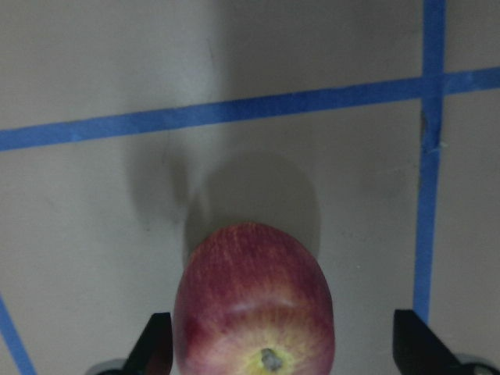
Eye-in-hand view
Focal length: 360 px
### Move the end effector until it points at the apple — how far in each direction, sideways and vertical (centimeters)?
1cm to the left and 1cm up.

